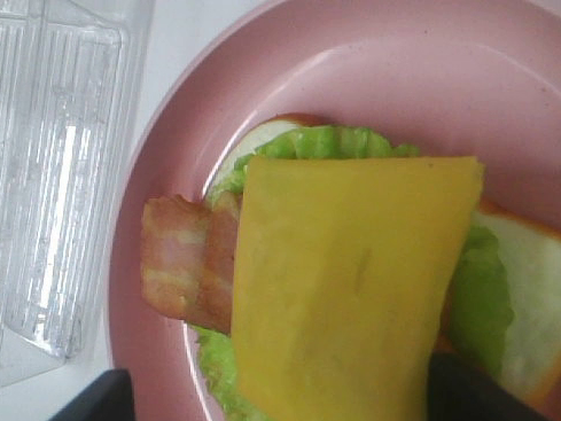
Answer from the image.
If this photo were printed and then turned round through a half circle, which side would the plate seen at x=519, y=85 be on, right or left?
Answer:
Left
Which border of the image, left or right, is nearer to the plate seen at x=519, y=85?
Answer:
Right
